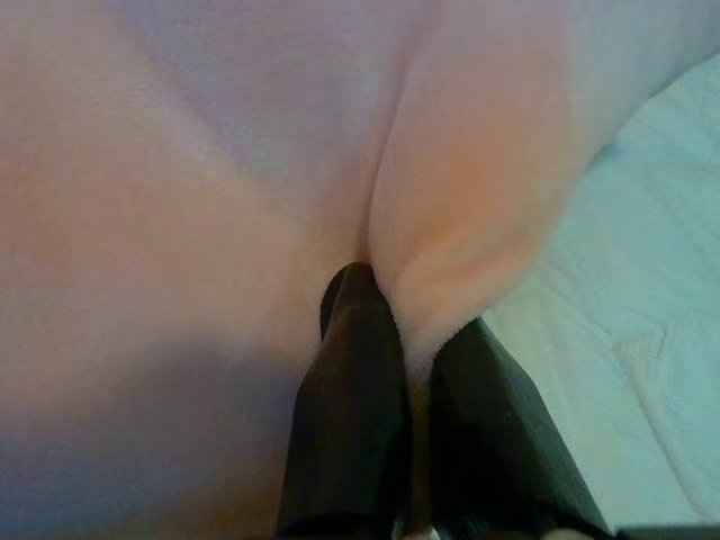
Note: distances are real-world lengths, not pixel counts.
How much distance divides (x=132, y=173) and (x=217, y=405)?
0.047 meters

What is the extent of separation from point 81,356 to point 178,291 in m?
0.018

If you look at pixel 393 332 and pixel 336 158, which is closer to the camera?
pixel 393 332

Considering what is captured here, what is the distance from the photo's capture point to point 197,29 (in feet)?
0.292

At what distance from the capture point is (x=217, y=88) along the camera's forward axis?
90 millimetres

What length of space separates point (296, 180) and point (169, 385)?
45 millimetres

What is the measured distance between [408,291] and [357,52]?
53 millimetres

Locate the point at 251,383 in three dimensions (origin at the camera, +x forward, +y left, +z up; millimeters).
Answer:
(81, 19, -20)

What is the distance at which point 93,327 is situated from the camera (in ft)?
0.255

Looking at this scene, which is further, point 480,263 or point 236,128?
point 236,128

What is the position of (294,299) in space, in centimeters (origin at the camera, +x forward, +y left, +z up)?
(8.9, 1.2, -0.6)

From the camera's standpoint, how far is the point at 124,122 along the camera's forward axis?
0.289 ft

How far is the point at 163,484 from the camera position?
0.235 ft

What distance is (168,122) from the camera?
9.0cm

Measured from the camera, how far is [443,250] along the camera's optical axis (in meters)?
0.073

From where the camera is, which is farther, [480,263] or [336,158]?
[336,158]

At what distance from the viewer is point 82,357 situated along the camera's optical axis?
76 millimetres

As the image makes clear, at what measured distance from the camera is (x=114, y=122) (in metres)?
0.088

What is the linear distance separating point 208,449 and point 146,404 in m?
0.013

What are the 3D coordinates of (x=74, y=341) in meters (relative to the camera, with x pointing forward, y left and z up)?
(0.076, 0.047, -0.012)
